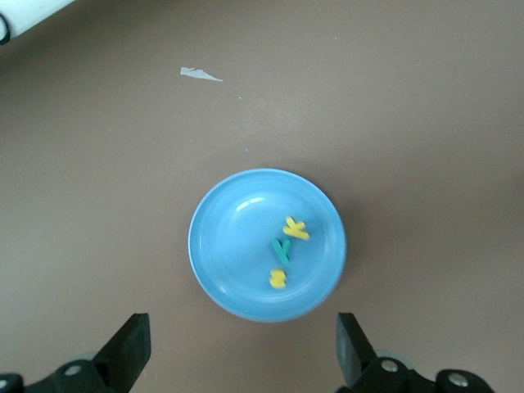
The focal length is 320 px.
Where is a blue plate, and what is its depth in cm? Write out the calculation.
Pixel: (237, 221)
Edge pixels: (188, 245), (345, 245)
Size in the image = 345 − 188 = 157 px
Actual size ≈ 19.7 cm
Depth = focal length × actual size / size in the image = 320 × 19.7 / 157 = 40.2 cm
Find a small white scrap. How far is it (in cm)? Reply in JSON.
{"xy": [193, 73], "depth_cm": 39.3}
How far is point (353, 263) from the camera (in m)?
0.416
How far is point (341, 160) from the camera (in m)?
0.397
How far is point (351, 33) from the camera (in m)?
0.375
